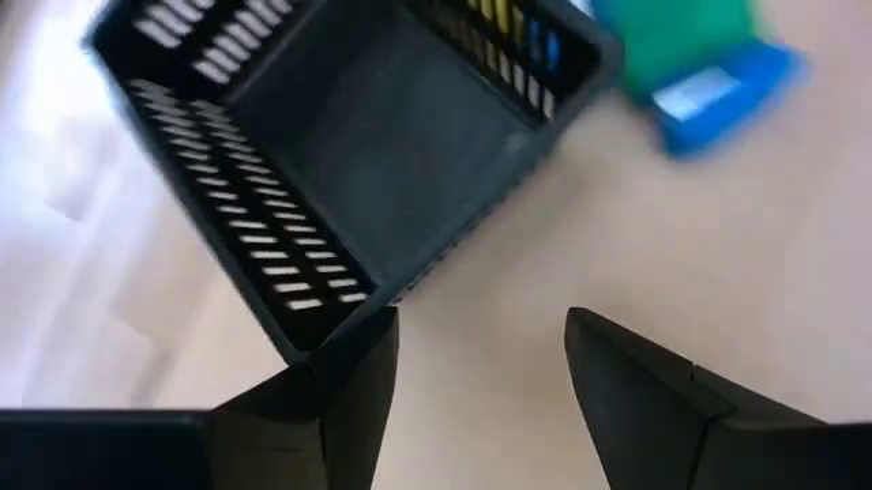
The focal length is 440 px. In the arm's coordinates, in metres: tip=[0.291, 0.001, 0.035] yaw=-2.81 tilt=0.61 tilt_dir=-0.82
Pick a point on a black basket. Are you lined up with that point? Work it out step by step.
Black basket: at (346, 120)
Going straight down, the gripper lands at: (506, 329)
Gap right in the picture ≈ -0.061 m
Gap up in the picture ≈ 0.086 m
Picture right, in the arm's axes = (cos(yaw), sin(yaw)) = (cos(-2.81), sin(-2.81)) = (-0.946, -0.326)
Picture up, in the arm's axes = (-sin(yaw), cos(yaw)) = (0.326, -0.946)
Move = gap right × picture right + gap up × picture up = -0.061 × (-0.946, -0.326) + 0.086 × (0.326, -0.946) = (0.086, -0.061) m
Goal = tip + move = (0.291, 0.001) + (0.086, -0.061) = (0.377, -0.060) m
Distance to move = √(0.086² + (-0.061)²) = 0.105 m
Lined up (within 0.02 m)? 0.105 ≥ 0.02, so no
